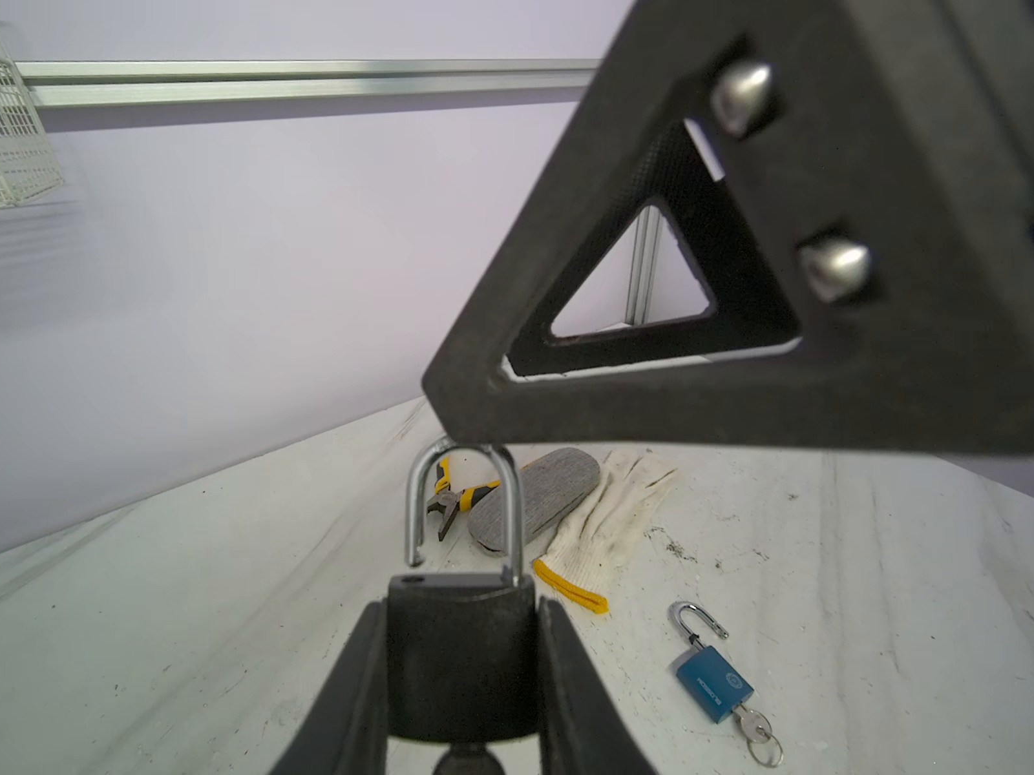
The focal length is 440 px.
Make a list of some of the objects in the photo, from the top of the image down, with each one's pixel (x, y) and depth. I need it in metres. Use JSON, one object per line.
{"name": "white work glove", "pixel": [589, 547], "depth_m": 0.404}
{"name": "blue padlock", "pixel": [711, 680], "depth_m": 0.307}
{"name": "silver key", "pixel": [757, 730], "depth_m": 0.289}

